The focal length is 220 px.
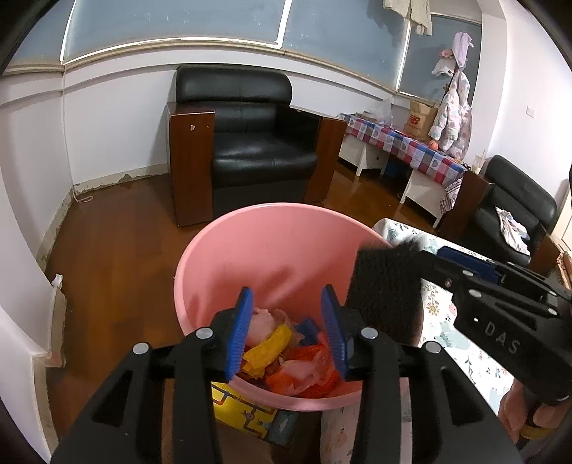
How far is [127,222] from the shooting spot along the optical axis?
0.935 m

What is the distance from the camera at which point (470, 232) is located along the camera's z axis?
108.9 cm

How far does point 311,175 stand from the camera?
115.7cm

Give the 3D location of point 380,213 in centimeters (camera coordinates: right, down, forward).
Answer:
(65.3, -15.6, 144.5)

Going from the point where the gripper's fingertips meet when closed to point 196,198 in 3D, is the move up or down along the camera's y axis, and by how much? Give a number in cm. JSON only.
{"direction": "up", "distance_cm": 19.8}

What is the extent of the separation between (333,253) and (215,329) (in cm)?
21.8

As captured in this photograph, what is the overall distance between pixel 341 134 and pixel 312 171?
0.272 meters

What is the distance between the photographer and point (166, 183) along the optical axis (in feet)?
4.234

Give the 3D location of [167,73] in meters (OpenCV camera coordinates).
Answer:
(-0.766, -1.039, 0.968)

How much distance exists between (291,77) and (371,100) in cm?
101.2

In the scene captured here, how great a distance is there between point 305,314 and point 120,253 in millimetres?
884

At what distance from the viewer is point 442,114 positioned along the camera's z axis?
1.222 m

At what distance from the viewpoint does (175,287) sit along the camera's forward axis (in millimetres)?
148

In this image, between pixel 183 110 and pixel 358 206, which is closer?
pixel 183 110

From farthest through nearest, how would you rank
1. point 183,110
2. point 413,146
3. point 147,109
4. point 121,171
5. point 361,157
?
1. point 361,157
2. point 413,146
3. point 121,171
4. point 147,109
5. point 183,110

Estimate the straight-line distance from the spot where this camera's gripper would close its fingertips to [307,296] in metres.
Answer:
0.213

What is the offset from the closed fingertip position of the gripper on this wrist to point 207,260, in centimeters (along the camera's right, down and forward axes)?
(-8.0, -0.9, 8.2)

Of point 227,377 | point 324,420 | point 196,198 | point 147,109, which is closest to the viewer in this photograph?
point 227,377

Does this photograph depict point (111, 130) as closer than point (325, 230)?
No

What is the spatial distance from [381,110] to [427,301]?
1968 millimetres

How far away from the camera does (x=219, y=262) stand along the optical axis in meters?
0.236

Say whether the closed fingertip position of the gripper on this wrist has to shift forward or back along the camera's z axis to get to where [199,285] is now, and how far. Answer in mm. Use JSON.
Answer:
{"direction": "forward", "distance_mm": 63}

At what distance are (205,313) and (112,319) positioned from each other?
2.175 ft

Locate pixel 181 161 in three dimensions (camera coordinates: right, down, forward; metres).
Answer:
(-0.424, -0.299, 0.779)

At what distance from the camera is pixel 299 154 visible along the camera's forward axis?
1.066m

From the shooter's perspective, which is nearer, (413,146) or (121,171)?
(121,171)

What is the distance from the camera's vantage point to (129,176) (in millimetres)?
1263
